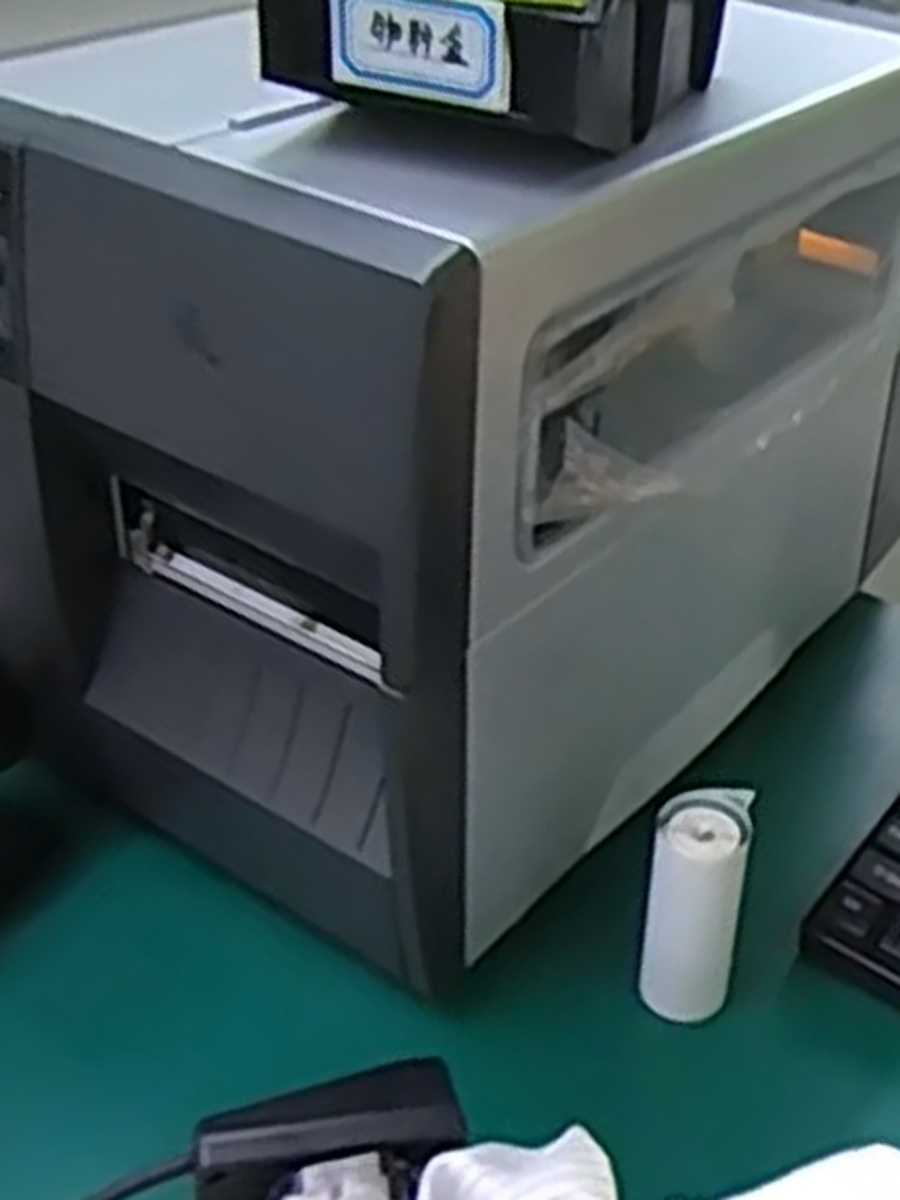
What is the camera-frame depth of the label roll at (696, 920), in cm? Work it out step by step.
Opposite edges: (710, 786), (676, 1024)
True span across the view ≈ 8.6 cm
Span in the image = √((710 - 676)² + (1024 - 786)²) = 240 px
Focal length ≈ 1490 px
Distance from the camera = focal length · true span / span in the image = 1490 · 8.6 / 240 = 53.4 cm
